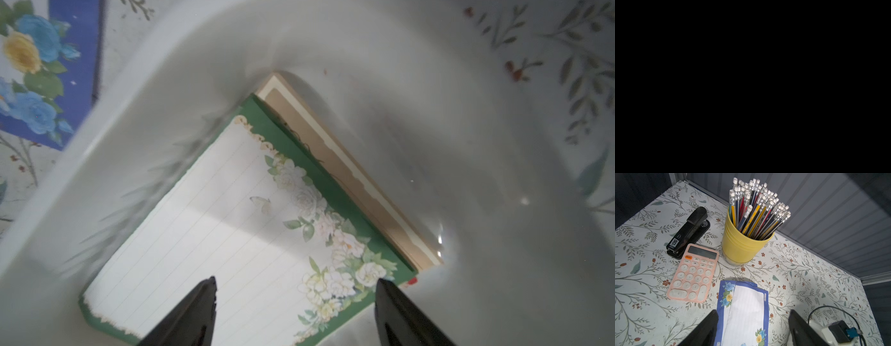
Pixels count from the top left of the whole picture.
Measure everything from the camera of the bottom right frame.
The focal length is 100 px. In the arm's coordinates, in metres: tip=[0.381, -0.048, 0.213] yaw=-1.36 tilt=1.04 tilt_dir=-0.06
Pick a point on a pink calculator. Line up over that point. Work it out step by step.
Pink calculator: pixel (694, 275)
Spot straight below the gripper: (721, 316)
Offset right in the image ≈ -0.084 m
Offset up in the image ≈ 0.086 m
Image right, in the arm's axes = (cos(yaw), sin(yaw)) = (cos(-1.36), sin(-1.36)) = (0.209, -0.978)
Image up, in the arm's axes = (-sin(yaw), cos(yaw)) = (0.978, 0.209)
Move = offset right * image right + offset up * image up = -0.084 * (0.209, -0.978) + 0.086 * (0.978, 0.209) = (0.067, 0.100) m
New position = tip + move = (0.381, -0.048) + (0.067, 0.100) = (0.448, 0.052) m
Length of the move = sqrt(0.067^2 + 0.100^2) = 0.120 m
Already lined up (within 0.02 m)? 0.120 >= 0.02, so no
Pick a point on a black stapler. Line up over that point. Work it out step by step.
Black stapler: pixel (689, 231)
Spot straight below the gripper: (721, 316)
Offset right in the image ≈ -0.118 m
Offset up in the image ≈ 0.183 m
Image right, in the arm's axes = (cos(yaw), sin(yaw)) = (cos(-1.36), sin(-1.36)) = (0.209, -0.978)
Image up, in the arm's axes = (-sin(yaw), cos(yaw)) = (0.978, 0.209)
Move = offset right * image right + offset up * image up = -0.118 * (0.209, -0.978) + 0.183 * (0.978, 0.209) = (0.154, 0.154) m
New position = tip + move = (0.381, -0.048) + (0.154, 0.154) = (0.535, 0.106) m
Length of the move = sqrt(0.154^2 + 0.154^2) = 0.218 m
Already lined up (within 0.02 m)? 0.218 >= 0.02, so no
